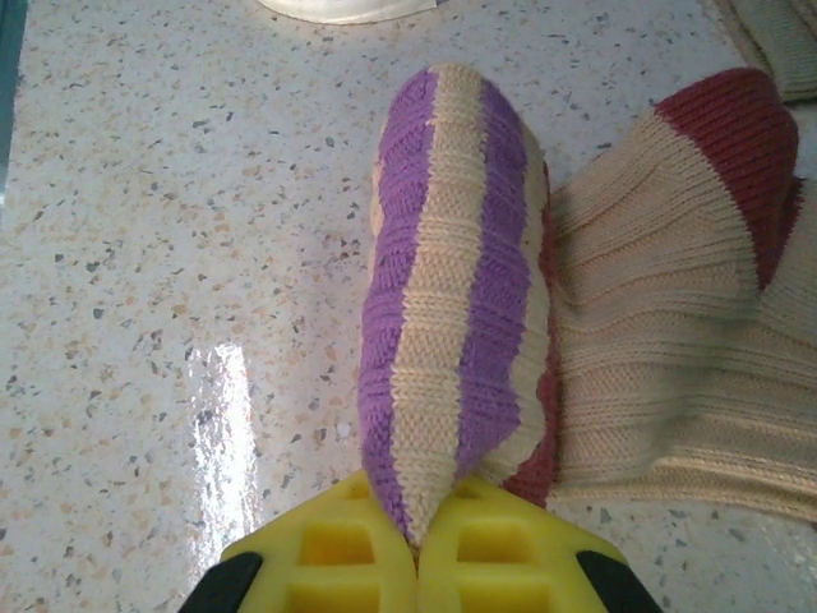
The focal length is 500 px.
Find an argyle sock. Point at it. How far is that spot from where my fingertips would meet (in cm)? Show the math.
Where the fingertips would meet: pixel (417, 497), depth ≈ 9.3 cm
Argyle sock: pixel (457, 351), depth ≈ 7.7 cm
Forward = object depth - fingertip depth = 7.7 - 9.3 = -1.6 cm
Right of the fingertips ≈ 0.6 cm
Down from the fingertips ≈ -2.8 cm
Distance = √(forward² + right² + down²) = √((-1.6)² + 0.6² + (-2.8)²) = 3.3 cm
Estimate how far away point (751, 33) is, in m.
0.148
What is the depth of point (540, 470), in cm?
8.8
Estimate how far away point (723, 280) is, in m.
0.098
